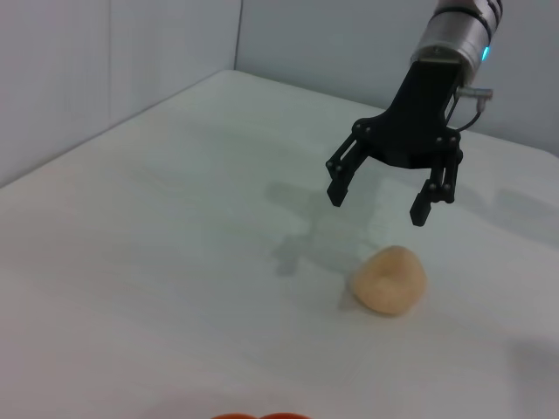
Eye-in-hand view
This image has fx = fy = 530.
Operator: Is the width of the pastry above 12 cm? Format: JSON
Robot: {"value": false}
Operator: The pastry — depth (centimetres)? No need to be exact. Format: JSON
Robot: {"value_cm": 47}
